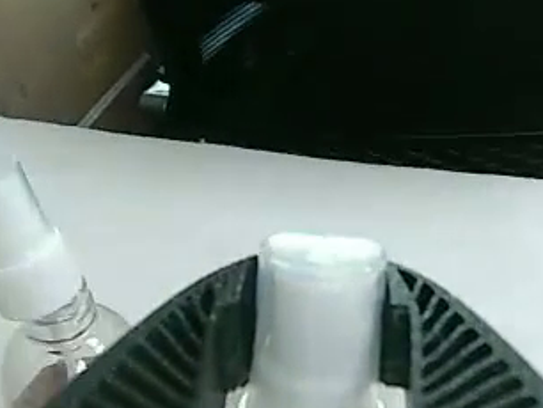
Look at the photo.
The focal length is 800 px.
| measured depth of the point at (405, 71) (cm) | 63 |
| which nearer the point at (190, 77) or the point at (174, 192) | point at (174, 192) |
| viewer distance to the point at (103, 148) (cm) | 53 |
